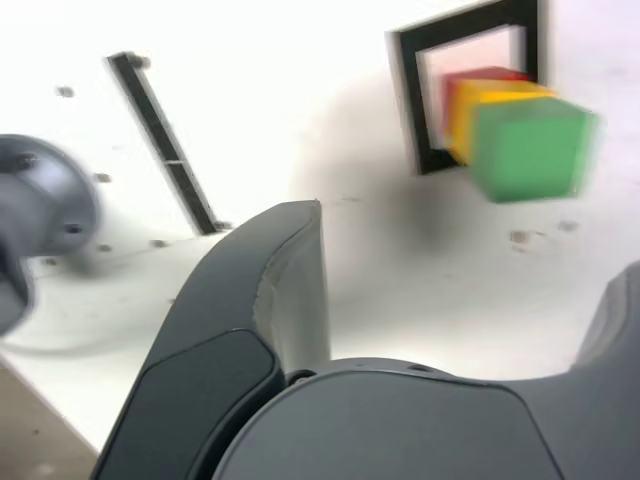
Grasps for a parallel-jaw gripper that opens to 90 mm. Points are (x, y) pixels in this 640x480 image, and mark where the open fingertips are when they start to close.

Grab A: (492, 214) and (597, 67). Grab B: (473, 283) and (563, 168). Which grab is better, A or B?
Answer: A

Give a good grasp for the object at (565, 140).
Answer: [[467, 200], [577, 78]]

